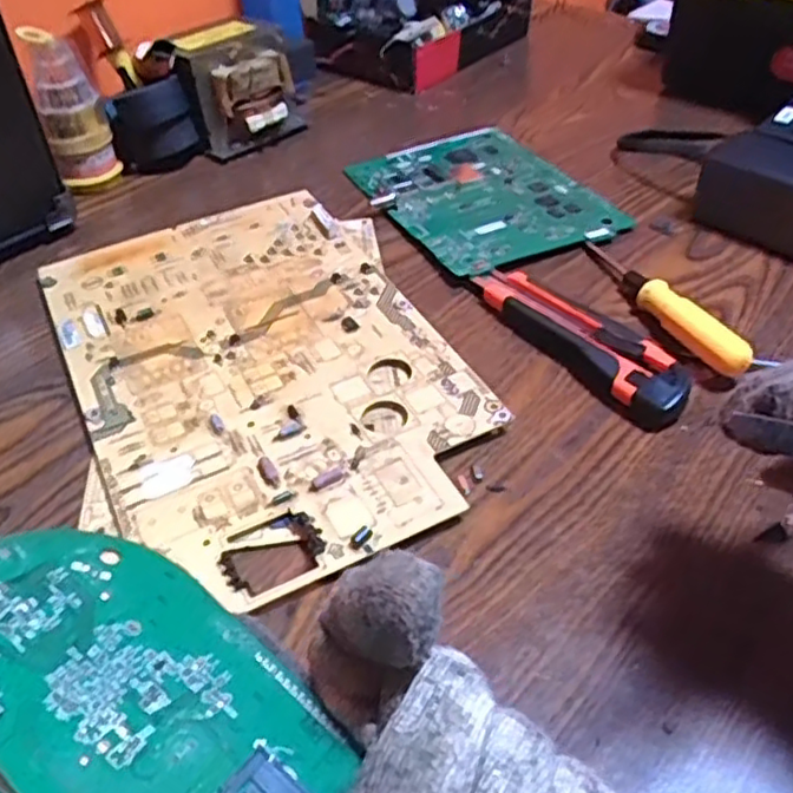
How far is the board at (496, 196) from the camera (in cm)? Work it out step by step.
Opposite edges: (344, 169), (634, 225)
Real size across the line of sight ≈ 21.7 cm
Size in pixels = sqrt((634 - 344)^2 + (225 - 169)^2) = 295 px
Focal length ≈ 780 px
Depth = focal length * real size / size in pixels = 780 * 21.7 / 295 = 57.4 cm
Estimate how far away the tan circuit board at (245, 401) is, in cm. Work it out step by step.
Opposite edges: (113, 523), (503, 403)
Real size across the line of sight ≈ 23.4 cm
Size in pixels = sqrt((503 - 113)^2 + (523 - 403)^2) = 408 px
Depth = focal length * real size / size in pixels = 780 * 23.4 / 408 = 44.7 cm
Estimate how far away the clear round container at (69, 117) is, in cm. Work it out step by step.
Opposite edges: (40, 28), (94, 187)
Real size across the line of sight ≈ 12.5 cm
Size in pixels = sqrt((94 - 40)^2 + (187 - 28)^2) = 168 px
Depth = focal length * real size / size in pixels = 780 * 12.5 / 168 = 58.0 cm
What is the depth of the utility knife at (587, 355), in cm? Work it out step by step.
Opposite edges: (491, 270), (680, 416)
Real size across the line of sight ≈ 13.5 cm
Size in pixels = sqrt((680 - 491)^2 + (416 - 270)^2) = 239 px
Depth = focal length * real size / size in pixels = 780 * 13.5 / 239 = 44.1 cm
